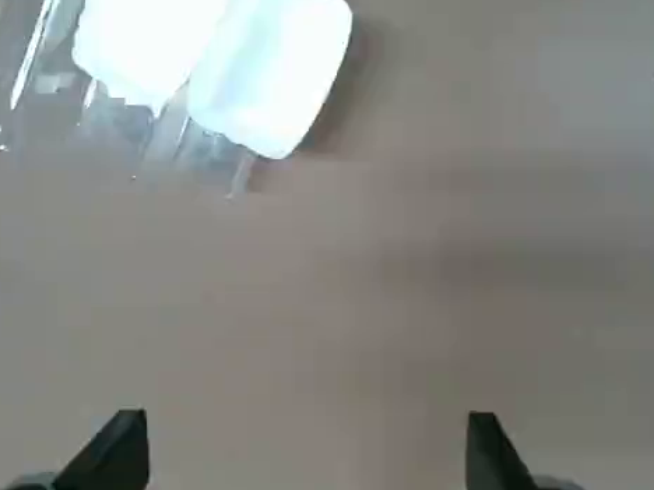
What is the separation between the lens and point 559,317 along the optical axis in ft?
2.047

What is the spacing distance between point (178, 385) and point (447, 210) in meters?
0.382

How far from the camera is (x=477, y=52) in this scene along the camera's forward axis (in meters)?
0.567

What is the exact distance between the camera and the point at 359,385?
2.136 ft

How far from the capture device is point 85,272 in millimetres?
632

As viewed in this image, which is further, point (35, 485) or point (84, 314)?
point (84, 314)

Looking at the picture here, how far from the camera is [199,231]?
0.617 m

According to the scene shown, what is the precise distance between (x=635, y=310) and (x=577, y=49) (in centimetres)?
30.3

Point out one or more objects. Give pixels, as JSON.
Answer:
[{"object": "clear plastic holder", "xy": [44, 43]}]

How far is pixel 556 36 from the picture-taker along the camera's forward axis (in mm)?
561

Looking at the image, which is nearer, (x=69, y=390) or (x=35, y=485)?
(x=35, y=485)

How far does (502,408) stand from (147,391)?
1.414 feet

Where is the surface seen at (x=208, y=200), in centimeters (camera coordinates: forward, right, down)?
(60.9, -13.2, -5.0)

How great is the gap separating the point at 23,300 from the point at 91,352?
99 millimetres

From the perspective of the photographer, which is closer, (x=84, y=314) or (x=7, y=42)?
(x=7, y=42)

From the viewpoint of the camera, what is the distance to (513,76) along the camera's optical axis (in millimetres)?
570

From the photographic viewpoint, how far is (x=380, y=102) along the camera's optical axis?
58.1 cm

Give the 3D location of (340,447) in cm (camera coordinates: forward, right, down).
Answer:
(66.9, 1.7, 25.1)
